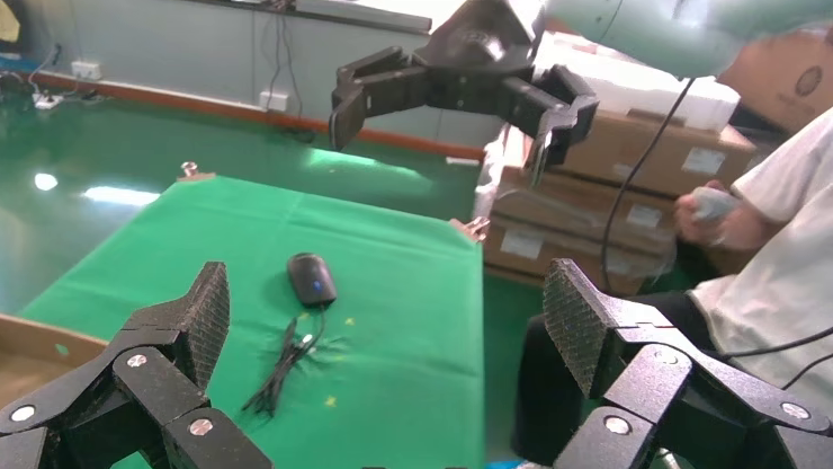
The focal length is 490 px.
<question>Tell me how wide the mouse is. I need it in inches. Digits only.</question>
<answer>2.3</answer>
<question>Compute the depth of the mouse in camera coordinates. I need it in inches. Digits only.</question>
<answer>26.8</answer>
